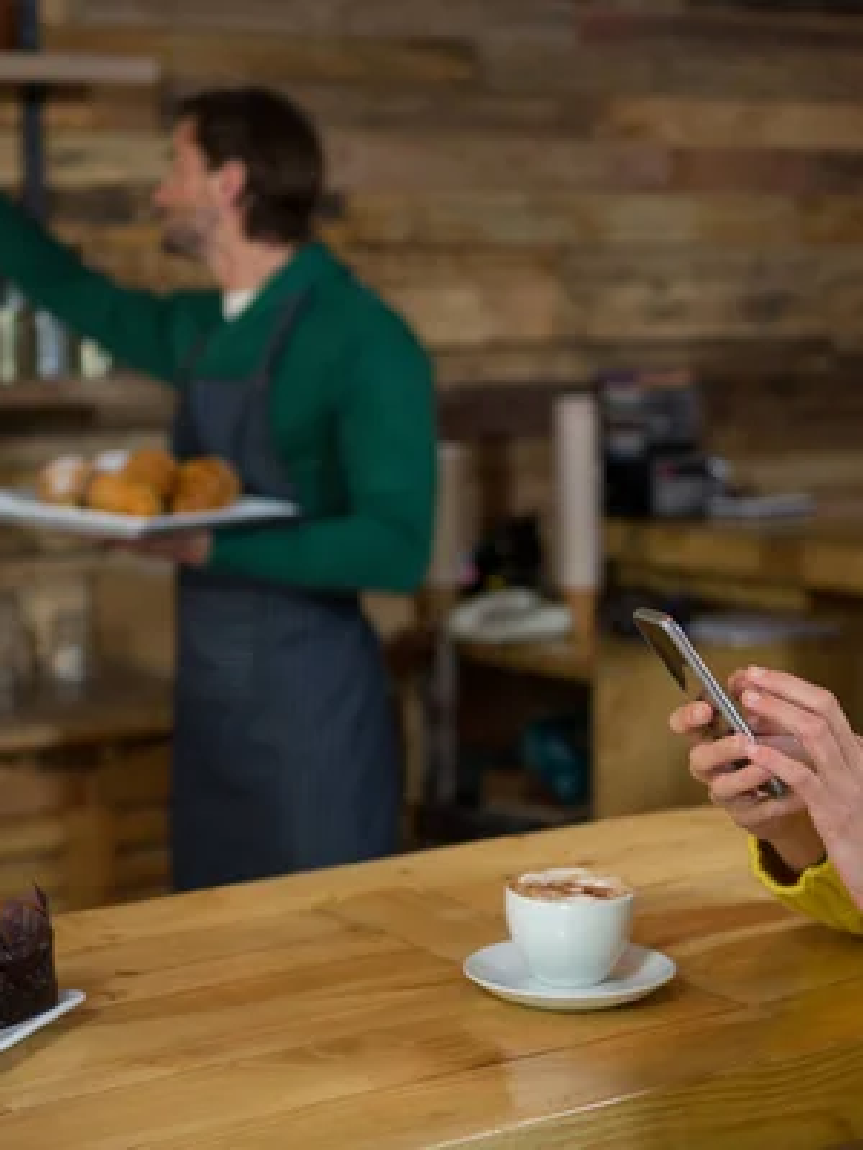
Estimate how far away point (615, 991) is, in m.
1.96
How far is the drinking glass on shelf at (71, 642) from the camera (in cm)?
448.4
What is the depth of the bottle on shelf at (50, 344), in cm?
424.6
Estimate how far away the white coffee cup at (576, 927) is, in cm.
192.4
